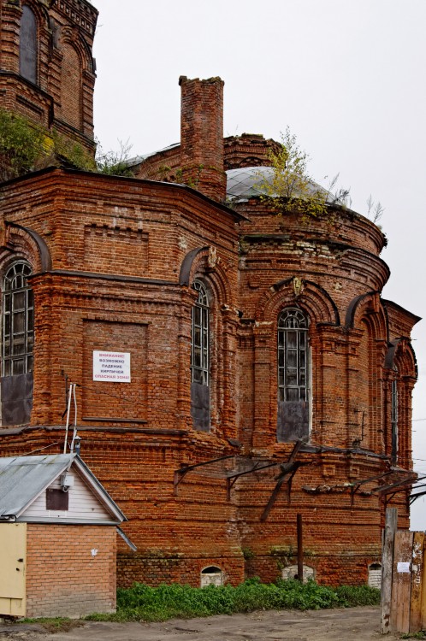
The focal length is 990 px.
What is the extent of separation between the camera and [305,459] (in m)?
21.4

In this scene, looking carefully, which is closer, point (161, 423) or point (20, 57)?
point (161, 423)

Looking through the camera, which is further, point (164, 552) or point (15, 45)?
point (15, 45)

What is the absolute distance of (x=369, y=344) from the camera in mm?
23734

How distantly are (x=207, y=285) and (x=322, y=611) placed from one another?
6862 millimetres

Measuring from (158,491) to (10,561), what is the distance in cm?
396

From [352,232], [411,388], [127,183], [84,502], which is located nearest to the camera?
[84,502]

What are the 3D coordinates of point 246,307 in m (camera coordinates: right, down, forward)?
(0.75, -0.29, 21.77)

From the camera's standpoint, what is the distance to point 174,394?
1855cm

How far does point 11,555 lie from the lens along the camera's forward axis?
14570 millimetres

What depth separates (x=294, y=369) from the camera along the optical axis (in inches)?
868

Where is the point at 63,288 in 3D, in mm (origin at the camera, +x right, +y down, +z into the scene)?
(-2718, -584, 17938)

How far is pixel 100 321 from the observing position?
18.2 m

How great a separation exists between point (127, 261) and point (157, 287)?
2.48 ft

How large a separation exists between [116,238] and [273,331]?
479cm

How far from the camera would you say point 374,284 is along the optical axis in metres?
23.9

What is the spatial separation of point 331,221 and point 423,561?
1020 cm

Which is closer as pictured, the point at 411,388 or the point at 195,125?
the point at 195,125

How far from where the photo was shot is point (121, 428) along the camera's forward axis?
17.9m

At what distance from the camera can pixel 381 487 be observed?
2272 cm

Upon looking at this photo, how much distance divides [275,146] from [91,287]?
13149 millimetres

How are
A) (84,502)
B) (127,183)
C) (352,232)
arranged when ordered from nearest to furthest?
(84,502) < (127,183) < (352,232)

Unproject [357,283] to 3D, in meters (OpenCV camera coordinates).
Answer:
(3.37, -0.87, 23.06)
